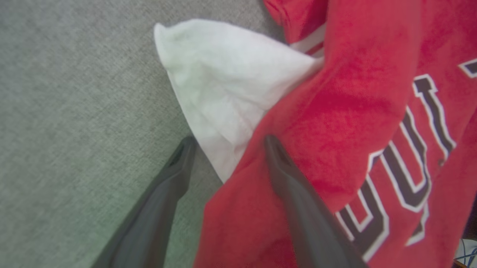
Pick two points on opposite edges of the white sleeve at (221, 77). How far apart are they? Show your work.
Real size ≈ 6.8 cm
Edge pixels: (156, 24), (265, 113)
Size in the image = √((265 - 156)² + (113 - 24)²) = 141 px
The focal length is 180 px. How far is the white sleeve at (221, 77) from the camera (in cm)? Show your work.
Distance = focal length × real size / size in the image = 180 × 6.8 / 141 = 8.7 cm
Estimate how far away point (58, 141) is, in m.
0.08
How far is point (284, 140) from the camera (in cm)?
9.4
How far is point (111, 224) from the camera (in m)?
0.09
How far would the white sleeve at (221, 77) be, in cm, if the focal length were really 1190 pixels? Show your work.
Distance = focal length × real size / size in the image = 1190 × 6.8 / 141 = 57.4 cm
